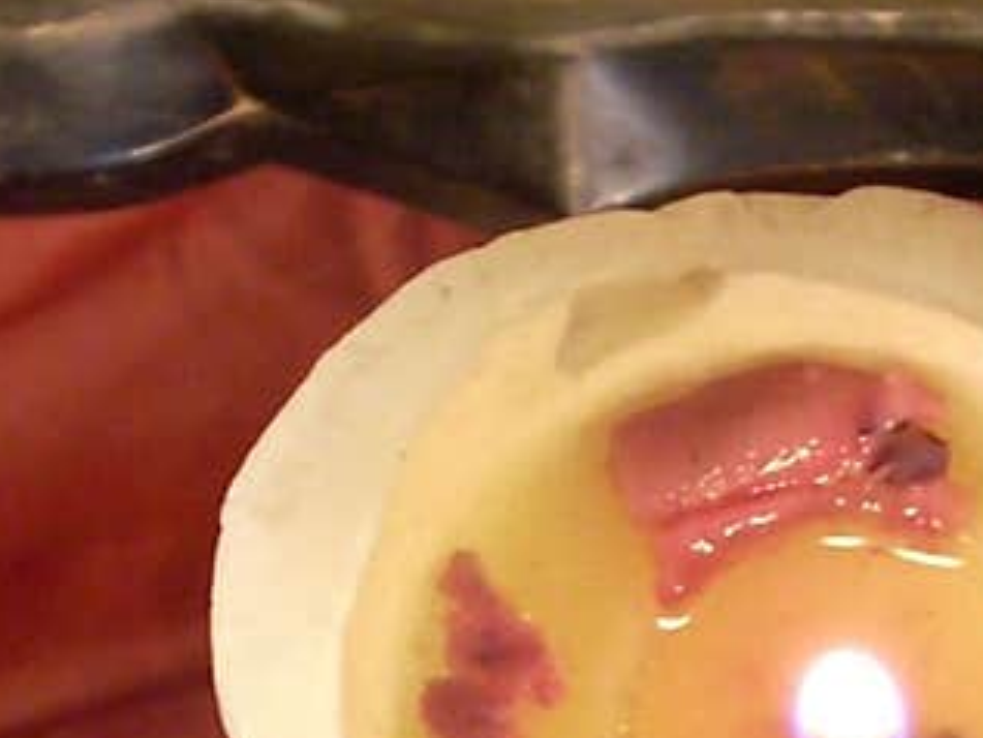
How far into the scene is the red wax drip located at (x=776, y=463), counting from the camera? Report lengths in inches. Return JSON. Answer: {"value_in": 12.5}
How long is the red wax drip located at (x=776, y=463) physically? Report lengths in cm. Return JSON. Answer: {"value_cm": 2.3}
